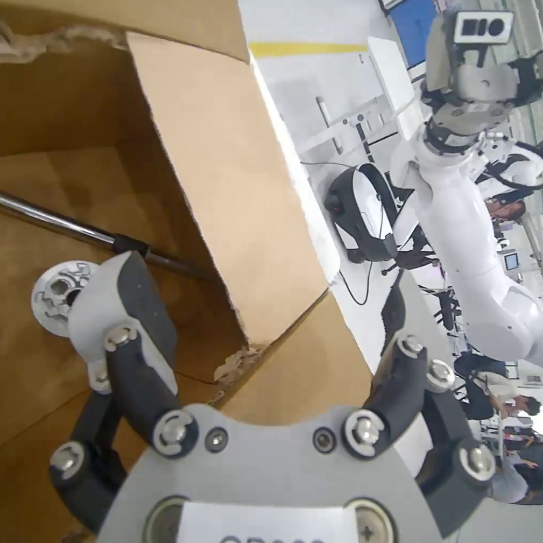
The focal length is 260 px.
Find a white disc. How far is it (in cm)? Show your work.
Position in the image: (54, 292)
Edges: (44, 328), (73, 260)
Size in the image = √((73 − 44)² + (328 − 260)²) = 74 px
Physical size ≈ 5.8 cm
Depth = focal length × physical size ÷ size in the image = 260 × 5.8 ÷ 74 = 20.4 cm
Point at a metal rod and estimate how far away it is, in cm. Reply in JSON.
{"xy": [45, 217], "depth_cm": 21.9}
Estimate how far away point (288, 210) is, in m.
0.226
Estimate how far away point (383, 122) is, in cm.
264.8
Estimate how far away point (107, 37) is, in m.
0.142
